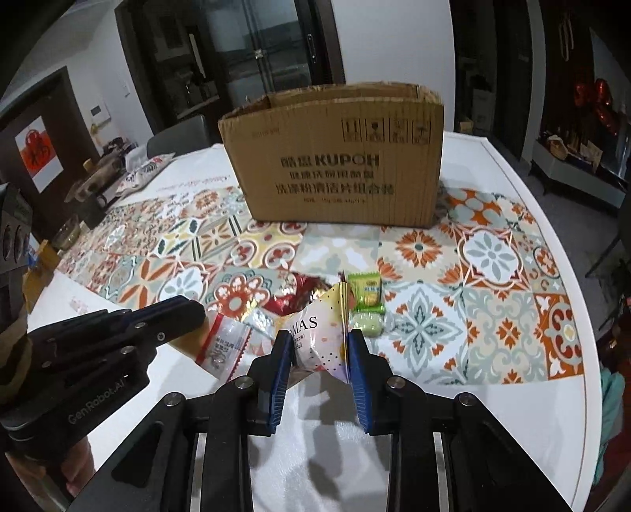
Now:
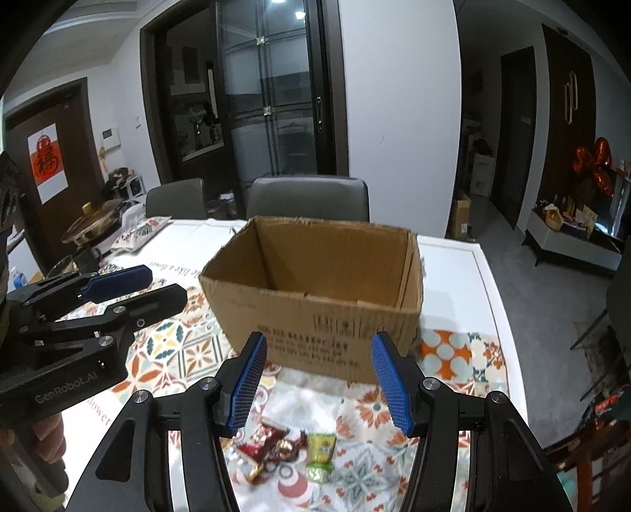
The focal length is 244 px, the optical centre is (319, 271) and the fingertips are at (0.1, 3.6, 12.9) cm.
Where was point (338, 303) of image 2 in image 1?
[365, 99]
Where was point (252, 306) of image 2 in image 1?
[276, 130]
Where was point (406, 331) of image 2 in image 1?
[434, 130]
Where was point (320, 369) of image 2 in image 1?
[350, 213]
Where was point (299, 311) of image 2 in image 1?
[326, 119]
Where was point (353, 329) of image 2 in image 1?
[382, 129]
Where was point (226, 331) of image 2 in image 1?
[246, 188]
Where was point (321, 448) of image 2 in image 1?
[366, 288]
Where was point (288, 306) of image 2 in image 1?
[315, 115]
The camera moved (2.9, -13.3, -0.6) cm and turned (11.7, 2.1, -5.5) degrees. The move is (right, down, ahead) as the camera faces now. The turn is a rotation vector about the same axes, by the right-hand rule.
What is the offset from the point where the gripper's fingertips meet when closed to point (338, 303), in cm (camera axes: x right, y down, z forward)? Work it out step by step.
Same point in image 1: (365, 99)
Lens distortion: too large to triangulate
Depth ≈ 20.2 cm
Right of the camera = (x - centre x) × depth / focal length = (338 - 319) × 20.2 / 244 = 1.6 cm
Down from the camera = (y - centre y) × depth / focal length = (303 - 271) × 20.2 / 244 = 2.6 cm
Offset = (right, down, depth) - fingertips = (1.6, 2.6, 20.2) - (0.1, 3.6, 12.9) = (1.5, -1.0, 7.3) cm
Would closing now pinch that exact spot? no
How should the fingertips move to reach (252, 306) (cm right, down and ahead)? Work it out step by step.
Same point in image 1: (276, 130)
Lens distortion: too large to triangulate
Depth ≈ 24.0 cm
Right of the camera ≈ -6.8 cm
Down from the camera ≈ 3.6 cm
Offset = (right, down, depth) - fingertips = (-6.8, 3.6, 24.0) - (0.1, 3.6, 12.9) = (-6.9, 0.0, 11.1) cm
Would closing now pinch that exact spot? no
